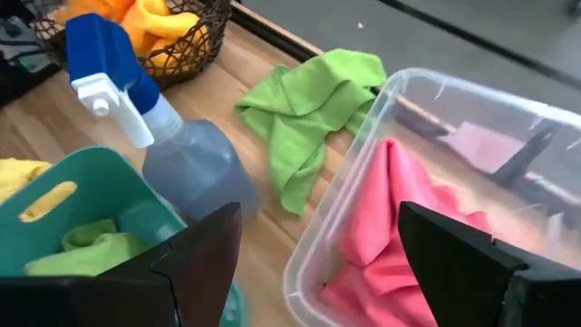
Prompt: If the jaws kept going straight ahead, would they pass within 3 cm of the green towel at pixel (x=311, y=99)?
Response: yep

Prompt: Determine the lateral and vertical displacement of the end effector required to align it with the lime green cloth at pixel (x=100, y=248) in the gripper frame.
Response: 19.5 cm left / 11.4 cm down

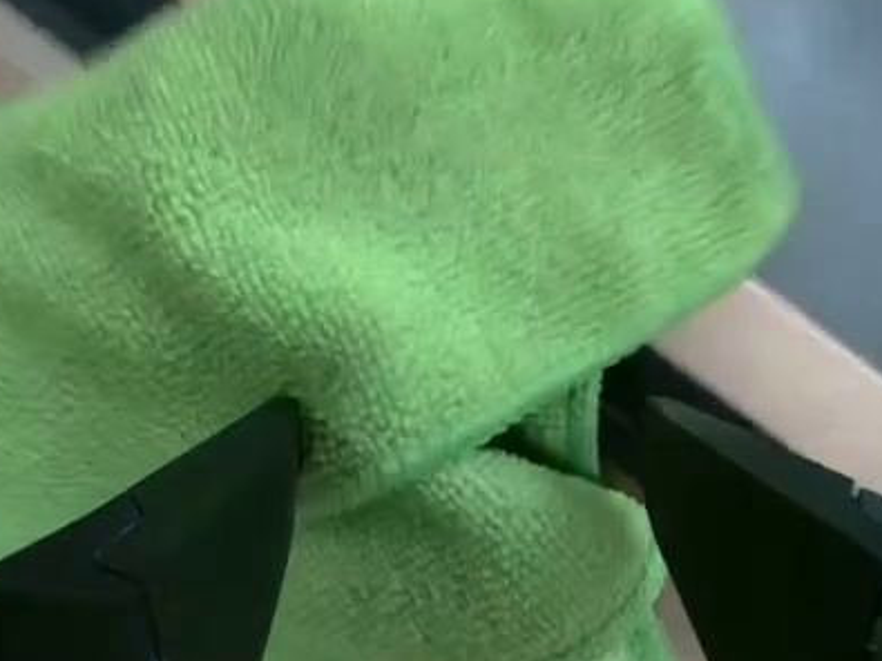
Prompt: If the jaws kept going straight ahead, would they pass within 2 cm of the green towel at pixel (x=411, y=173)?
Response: nope

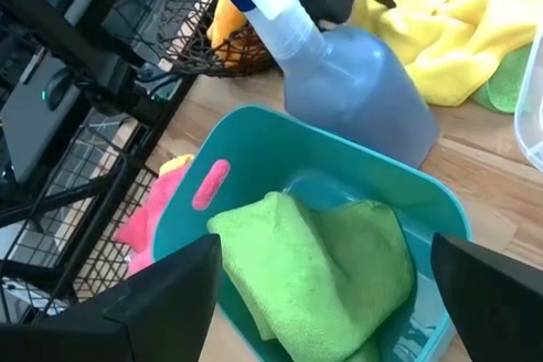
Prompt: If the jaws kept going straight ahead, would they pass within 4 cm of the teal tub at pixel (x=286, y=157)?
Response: nope

